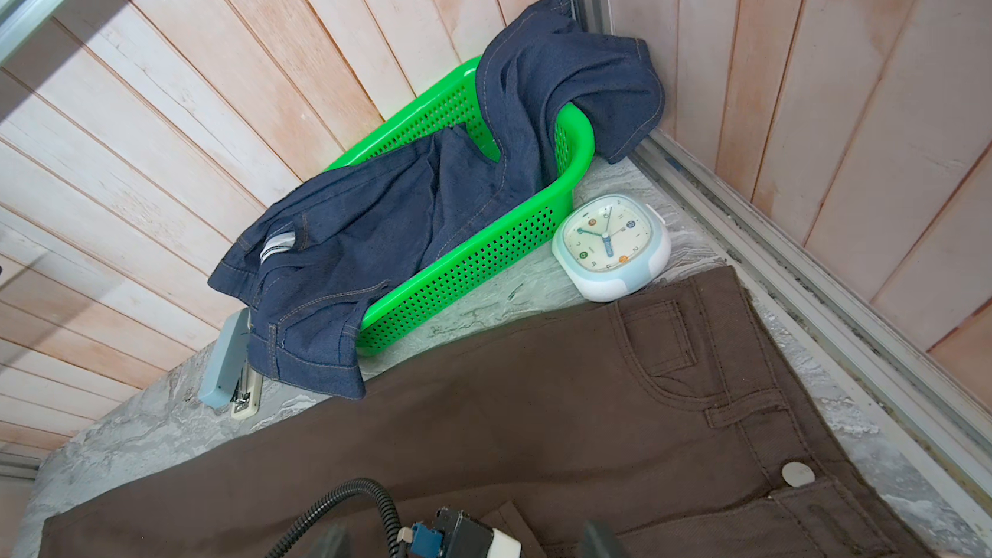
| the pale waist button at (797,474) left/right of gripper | right |
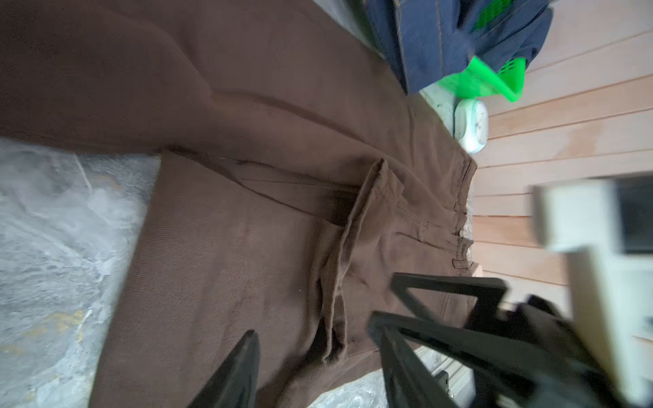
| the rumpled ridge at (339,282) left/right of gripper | right |
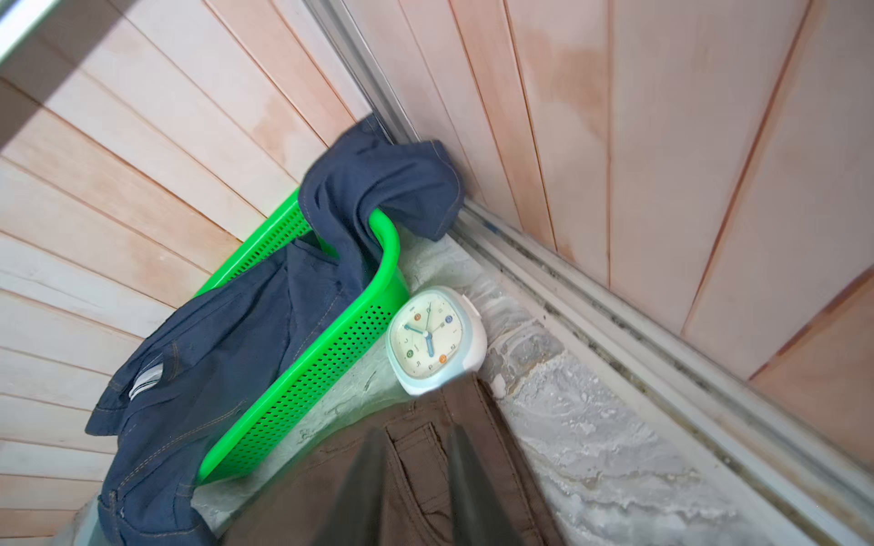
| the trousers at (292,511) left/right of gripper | left |
